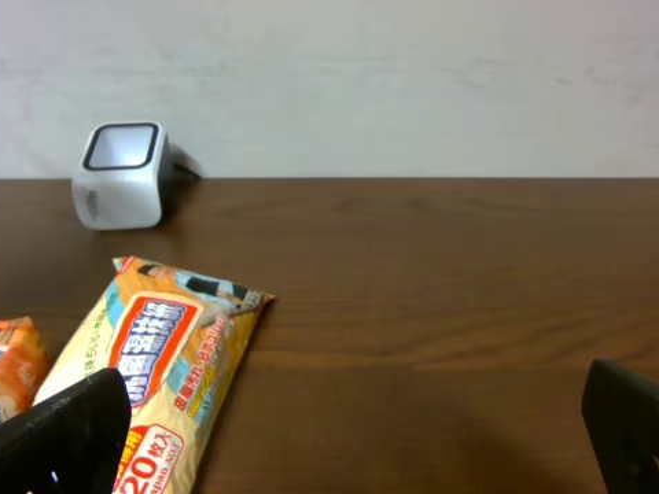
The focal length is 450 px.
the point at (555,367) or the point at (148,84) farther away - The point at (148,84).
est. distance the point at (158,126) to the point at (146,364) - 35 cm.
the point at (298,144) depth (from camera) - 59 cm.
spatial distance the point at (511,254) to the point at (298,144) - 31 cm.
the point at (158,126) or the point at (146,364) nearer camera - The point at (146,364).
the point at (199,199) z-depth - 56 cm.
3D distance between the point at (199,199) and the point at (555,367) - 43 cm.
